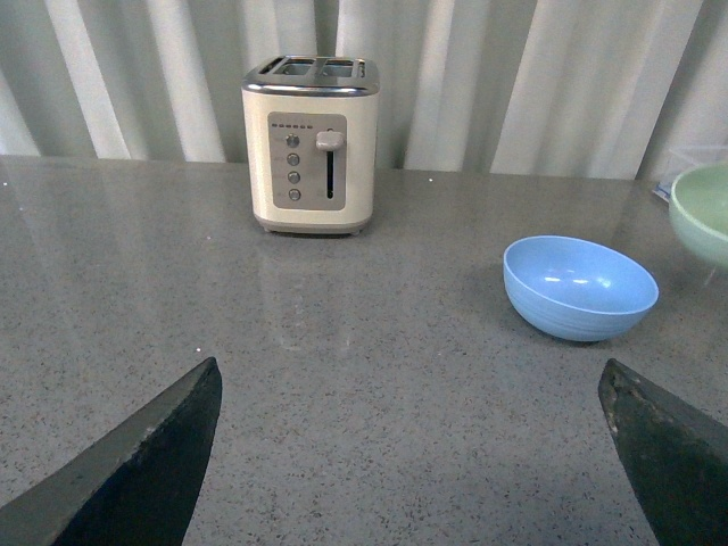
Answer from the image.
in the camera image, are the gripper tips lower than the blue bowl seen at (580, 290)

Yes.

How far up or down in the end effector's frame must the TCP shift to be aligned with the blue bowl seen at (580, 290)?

The TCP, moving up or down in the gripper frame to center on the blue bowl seen at (580, 290), needs to go 6.6 in down.

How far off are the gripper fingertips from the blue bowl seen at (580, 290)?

The distance separating the blue bowl seen at (580, 290) from the fingertips is 16.1 in.

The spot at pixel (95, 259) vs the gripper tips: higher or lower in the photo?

The spot at pixel (95, 259) is higher in the photo.

